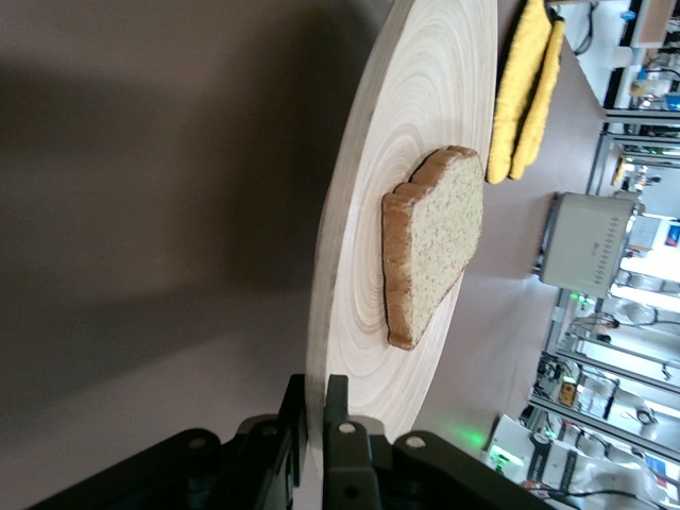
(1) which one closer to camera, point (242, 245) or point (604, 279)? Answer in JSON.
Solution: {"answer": "point (242, 245)"}
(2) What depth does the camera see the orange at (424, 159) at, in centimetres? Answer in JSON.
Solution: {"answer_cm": null}
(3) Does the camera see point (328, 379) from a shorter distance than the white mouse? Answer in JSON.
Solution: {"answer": null}
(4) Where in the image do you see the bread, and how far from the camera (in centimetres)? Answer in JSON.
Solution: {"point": [435, 244], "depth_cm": 27.4}
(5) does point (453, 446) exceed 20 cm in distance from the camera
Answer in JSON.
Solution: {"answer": false}
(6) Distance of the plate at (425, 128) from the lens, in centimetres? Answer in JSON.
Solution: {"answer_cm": 25.7}
